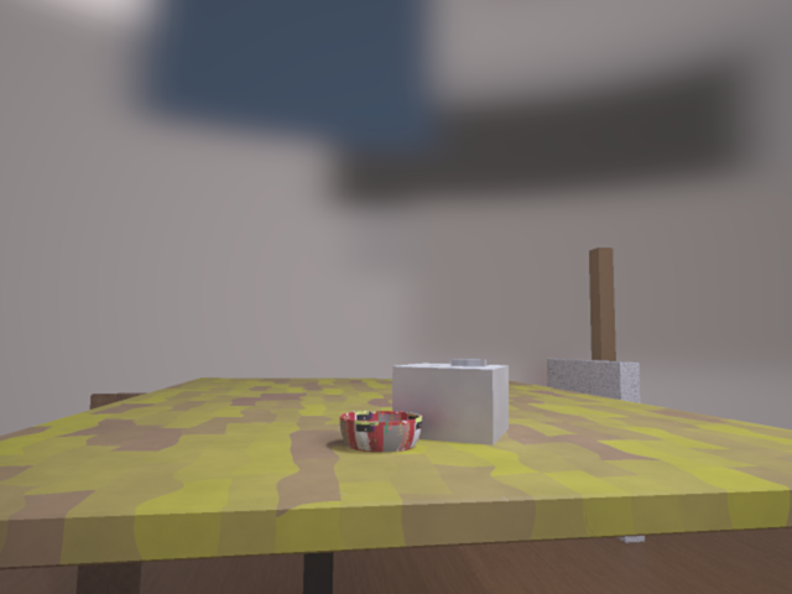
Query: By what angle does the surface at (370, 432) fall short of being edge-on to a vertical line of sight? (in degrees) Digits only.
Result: 7
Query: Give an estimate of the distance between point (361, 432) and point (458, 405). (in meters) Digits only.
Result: 0.118
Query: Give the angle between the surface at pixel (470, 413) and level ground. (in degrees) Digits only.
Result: 90
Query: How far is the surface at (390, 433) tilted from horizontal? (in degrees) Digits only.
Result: 81
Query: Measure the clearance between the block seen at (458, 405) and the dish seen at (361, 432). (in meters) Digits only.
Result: 0.007
